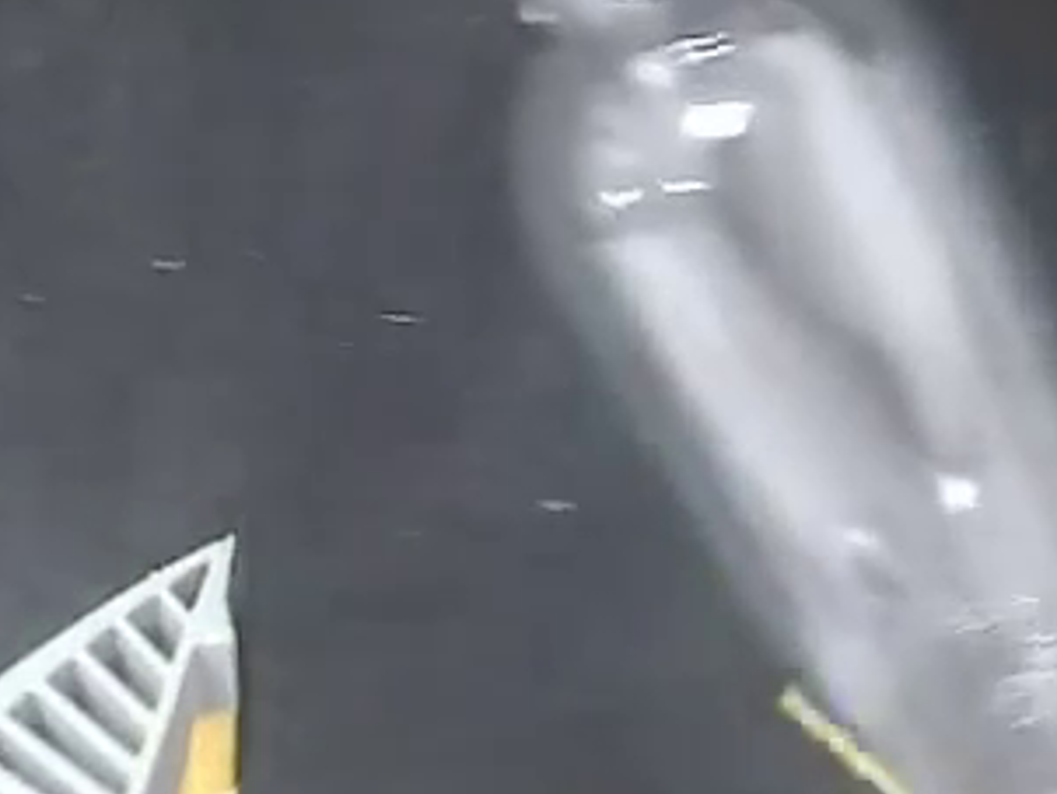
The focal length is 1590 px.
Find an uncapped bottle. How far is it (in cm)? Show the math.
Position in the image: (834, 424)
Edge pixels: (649, 445), (1018, 222)
Apparent size = sqrt((1018 - 649)^2 + (445 - 222)^2) = 431 px
Real size ≈ 4.8 cm
Distance from the camera = focal length * real size / apparent size = 1590 * 4.8 / 431 = 17.7 cm
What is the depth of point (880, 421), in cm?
18.6
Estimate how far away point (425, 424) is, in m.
0.189
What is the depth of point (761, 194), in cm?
17.8
